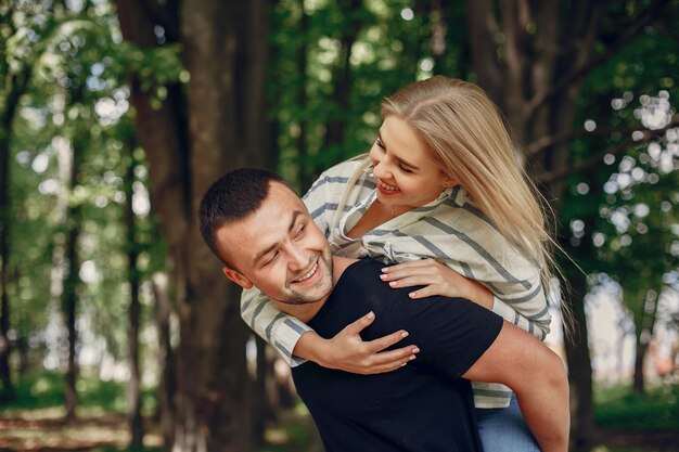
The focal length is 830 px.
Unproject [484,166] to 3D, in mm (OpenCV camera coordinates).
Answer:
(402, -166, 2303)

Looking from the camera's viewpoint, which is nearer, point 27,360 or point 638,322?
point 638,322

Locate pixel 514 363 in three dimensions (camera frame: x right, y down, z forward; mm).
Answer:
(466, 366, 2205)

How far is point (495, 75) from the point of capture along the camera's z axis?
867 centimetres

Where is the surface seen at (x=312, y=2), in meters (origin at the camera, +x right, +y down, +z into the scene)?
(-0.50, -4.19, 15.55)

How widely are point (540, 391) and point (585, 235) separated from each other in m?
12.9

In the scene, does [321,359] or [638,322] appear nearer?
[321,359]

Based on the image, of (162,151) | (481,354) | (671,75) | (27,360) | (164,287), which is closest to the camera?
(481,354)

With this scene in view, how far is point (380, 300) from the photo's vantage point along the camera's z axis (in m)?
2.29

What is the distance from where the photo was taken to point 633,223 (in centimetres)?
1471

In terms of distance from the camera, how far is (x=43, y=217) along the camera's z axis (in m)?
30.5

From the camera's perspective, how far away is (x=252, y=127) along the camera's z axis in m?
7.87

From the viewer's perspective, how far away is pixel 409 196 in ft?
7.97

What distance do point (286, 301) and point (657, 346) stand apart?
13977 millimetres

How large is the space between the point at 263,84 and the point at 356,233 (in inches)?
221

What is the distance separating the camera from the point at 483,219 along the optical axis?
7.87 feet

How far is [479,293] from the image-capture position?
2.39 meters

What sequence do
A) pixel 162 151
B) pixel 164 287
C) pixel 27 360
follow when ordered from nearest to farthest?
pixel 162 151 → pixel 164 287 → pixel 27 360

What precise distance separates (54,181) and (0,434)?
1216 centimetres

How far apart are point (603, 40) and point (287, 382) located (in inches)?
608

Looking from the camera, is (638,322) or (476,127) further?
(638,322)

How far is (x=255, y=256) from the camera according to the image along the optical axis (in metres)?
2.38

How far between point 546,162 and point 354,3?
19.4 feet
